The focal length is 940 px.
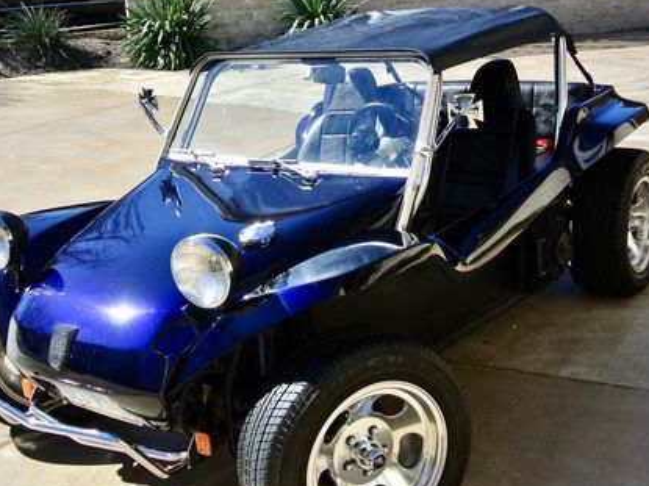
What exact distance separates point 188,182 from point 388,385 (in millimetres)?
1363

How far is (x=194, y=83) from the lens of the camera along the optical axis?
4167 millimetres

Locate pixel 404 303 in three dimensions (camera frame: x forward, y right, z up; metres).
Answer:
(3.33, 0.28, -0.21)

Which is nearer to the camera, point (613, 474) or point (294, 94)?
point (613, 474)

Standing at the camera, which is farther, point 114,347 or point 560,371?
point 560,371

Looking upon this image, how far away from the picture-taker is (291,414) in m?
2.60

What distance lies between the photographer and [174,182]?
3775 mm

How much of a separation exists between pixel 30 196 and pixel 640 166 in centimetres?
432

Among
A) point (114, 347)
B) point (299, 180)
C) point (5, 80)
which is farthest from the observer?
point (5, 80)

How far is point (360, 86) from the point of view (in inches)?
146

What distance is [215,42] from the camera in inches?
516

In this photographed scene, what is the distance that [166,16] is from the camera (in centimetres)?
1243

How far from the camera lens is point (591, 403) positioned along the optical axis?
3.67 metres

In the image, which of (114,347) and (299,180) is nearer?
(114,347)

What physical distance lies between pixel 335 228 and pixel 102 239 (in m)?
0.89

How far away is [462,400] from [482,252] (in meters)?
0.71

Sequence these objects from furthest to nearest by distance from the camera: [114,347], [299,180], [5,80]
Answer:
[5,80], [299,180], [114,347]

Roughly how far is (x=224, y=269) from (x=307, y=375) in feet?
1.33

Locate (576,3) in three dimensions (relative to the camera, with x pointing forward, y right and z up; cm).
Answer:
(1486, 399, 379)

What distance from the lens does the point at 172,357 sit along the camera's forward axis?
9.09 feet

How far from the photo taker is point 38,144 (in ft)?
28.0

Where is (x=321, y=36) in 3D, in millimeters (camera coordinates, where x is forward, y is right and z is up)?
(4071, -14, 896)

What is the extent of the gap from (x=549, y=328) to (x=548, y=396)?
0.66 meters
